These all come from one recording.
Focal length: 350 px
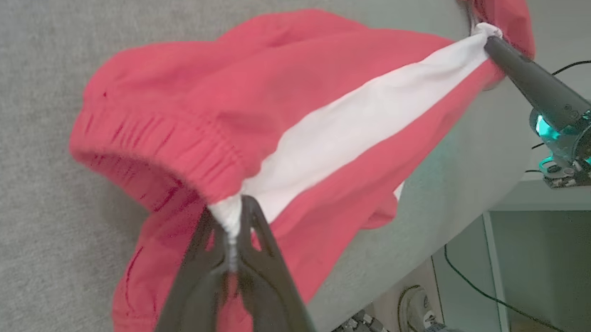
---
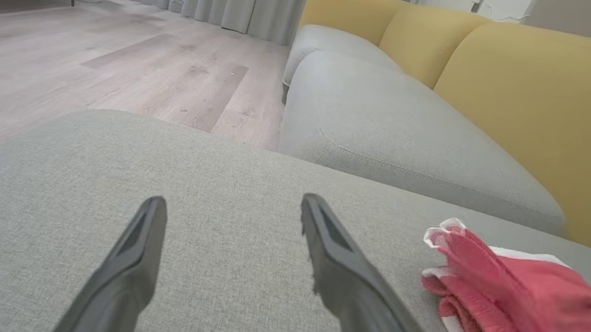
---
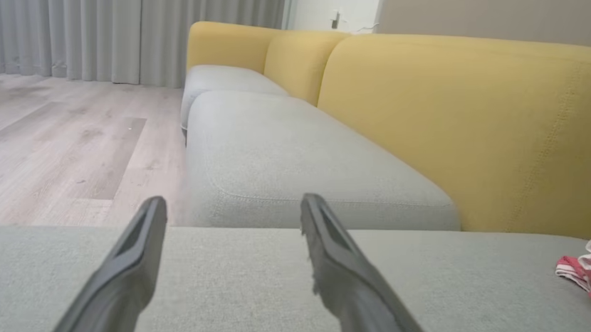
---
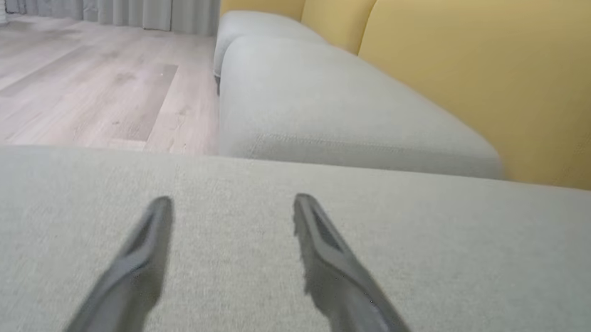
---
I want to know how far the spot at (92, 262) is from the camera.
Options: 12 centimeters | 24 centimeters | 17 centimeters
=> 24 centimeters
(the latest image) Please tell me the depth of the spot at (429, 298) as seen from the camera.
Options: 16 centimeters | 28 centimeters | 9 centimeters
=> 28 centimeters
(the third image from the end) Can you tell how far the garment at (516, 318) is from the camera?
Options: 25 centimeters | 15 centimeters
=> 25 centimeters
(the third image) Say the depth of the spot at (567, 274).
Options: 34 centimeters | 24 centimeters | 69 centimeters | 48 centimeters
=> 48 centimeters
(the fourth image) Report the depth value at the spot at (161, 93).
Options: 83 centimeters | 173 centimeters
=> 173 centimeters
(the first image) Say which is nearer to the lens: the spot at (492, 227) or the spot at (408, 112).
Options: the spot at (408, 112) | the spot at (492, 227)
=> the spot at (408, 112)
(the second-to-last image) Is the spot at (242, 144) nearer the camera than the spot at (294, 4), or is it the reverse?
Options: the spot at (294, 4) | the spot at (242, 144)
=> the spot at (242, 144)
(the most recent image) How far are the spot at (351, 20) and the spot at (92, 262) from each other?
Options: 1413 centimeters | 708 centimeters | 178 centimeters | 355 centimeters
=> 178 centimeters
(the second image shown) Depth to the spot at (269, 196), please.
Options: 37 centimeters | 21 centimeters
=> 37 centimeters
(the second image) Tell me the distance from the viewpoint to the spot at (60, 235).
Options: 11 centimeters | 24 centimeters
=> 24 centimeters
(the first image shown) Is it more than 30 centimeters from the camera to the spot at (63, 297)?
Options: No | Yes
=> No
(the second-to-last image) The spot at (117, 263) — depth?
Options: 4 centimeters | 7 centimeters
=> 7 centimeters
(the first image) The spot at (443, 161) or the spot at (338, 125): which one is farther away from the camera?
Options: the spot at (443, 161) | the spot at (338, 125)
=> the spot at (443, 161)
